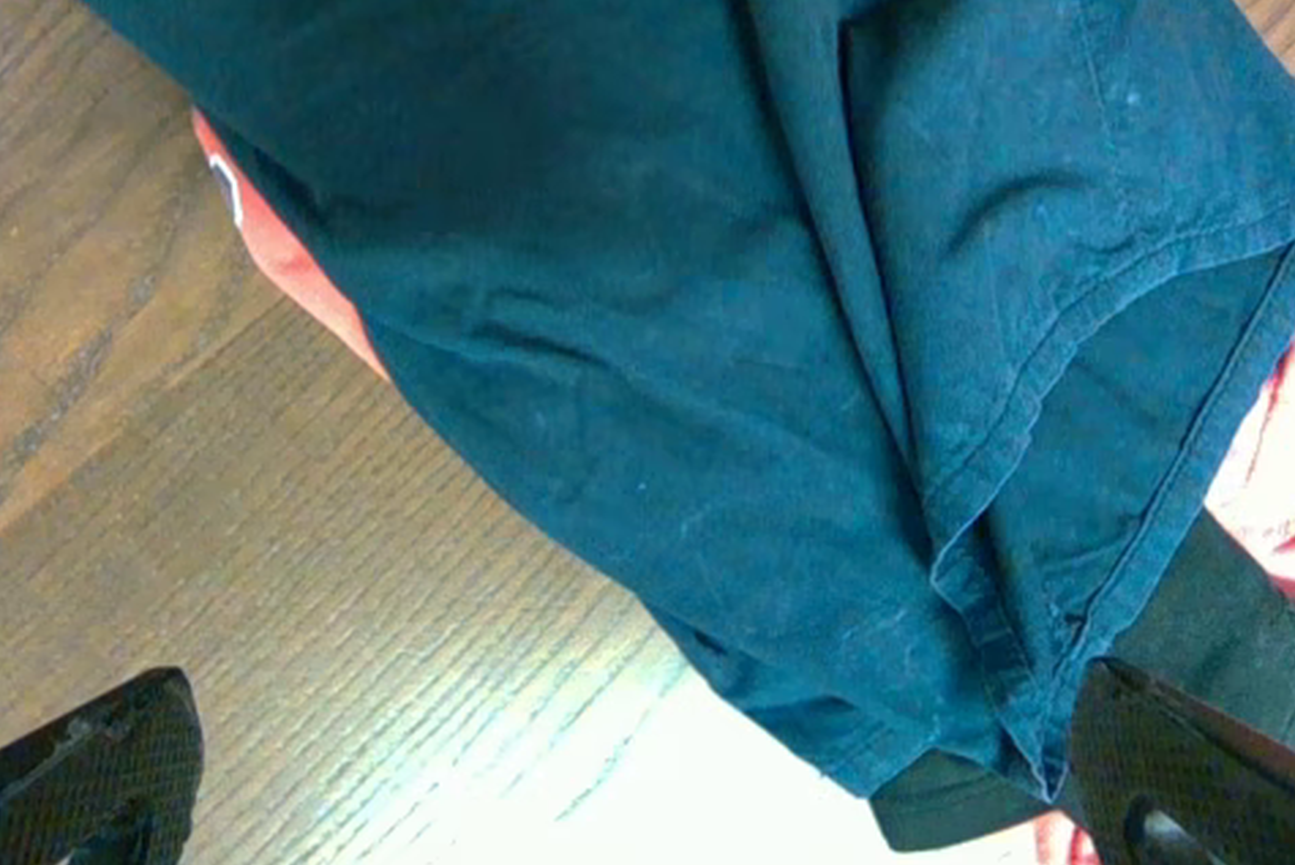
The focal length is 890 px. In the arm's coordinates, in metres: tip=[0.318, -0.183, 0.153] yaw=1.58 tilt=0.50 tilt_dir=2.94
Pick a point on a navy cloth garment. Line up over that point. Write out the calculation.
Navy cloth garment: pixel (819, 222)
Spot straight below the gripper: (567, 569)
Gap right in the image ≈ 0.059 m
Gap up in the image ≈ 0.088 m
Image right, in the arm's axes = (cos(yaw), sin(yaw)) = (cos(1.58), sin(1.58)) = (-0.009, 1.000)
Image up, in the arm's axes = (-sin(yaw), cos(yaw)) = (-1.000, -0.009)
Move = gap right · image right + gap up · image up = 0.059 · (-0.009, 1.000) + 0.088 · (-1.000, -0.009) = (-0.089, 0.058) m
New position = tip + move = (0.318, -0.183) + (-0.089, 0.058) = (0.229, -0.125) m
Length of the move = √((-0.089)² + 0.058²) = 0.106 m
Already lined up (within 0.02 m)? 0.106 ≥ 0.02, so no
